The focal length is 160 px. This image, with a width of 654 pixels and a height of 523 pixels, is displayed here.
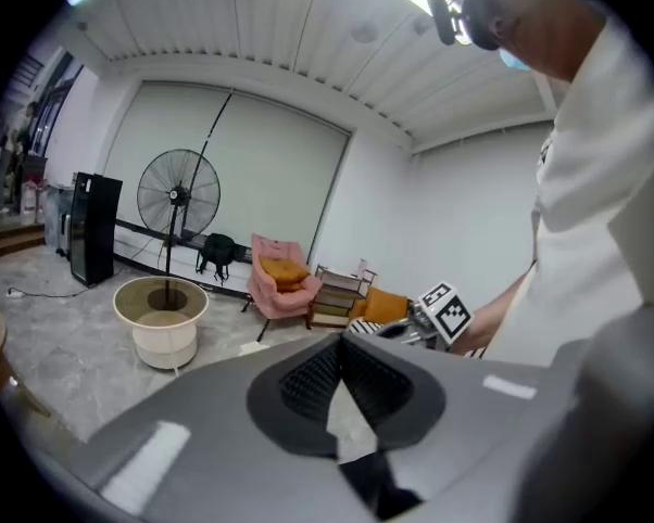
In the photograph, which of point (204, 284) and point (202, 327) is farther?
point (204, 284)

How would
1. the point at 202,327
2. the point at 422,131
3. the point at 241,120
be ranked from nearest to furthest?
the point at 202,327, the point at 241,120, the point at 422,131

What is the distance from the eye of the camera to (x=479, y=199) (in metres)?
1.221

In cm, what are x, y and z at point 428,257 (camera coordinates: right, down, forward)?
(119.9, -3.8, 174.2)

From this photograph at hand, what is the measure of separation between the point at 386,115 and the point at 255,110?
71.30 inches

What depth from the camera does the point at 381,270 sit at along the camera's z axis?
2.371m

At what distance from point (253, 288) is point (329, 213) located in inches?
49.29

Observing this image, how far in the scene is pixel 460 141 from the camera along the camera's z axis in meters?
1.405

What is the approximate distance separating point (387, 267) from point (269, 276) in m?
1.701

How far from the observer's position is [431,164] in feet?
6.020

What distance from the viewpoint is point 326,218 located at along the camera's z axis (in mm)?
2024

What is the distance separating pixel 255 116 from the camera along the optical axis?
1612 mm

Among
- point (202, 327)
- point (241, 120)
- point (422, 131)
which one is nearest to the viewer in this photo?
point (202, 327)

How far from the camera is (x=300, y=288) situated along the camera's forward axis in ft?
5.671

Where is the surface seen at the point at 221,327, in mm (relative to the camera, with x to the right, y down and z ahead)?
(-987, 618, 1333)

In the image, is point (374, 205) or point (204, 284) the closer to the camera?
point (204, 284)

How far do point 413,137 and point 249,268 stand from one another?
3.129 metres

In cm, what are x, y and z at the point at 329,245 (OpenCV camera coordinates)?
(3.4, -20.3, 209.2)

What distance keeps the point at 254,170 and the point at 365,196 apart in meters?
1.492

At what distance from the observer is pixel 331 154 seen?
2.040m

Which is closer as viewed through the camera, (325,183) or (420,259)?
(420,259)

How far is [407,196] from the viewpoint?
7.207ft

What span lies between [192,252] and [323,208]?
1.846 metres
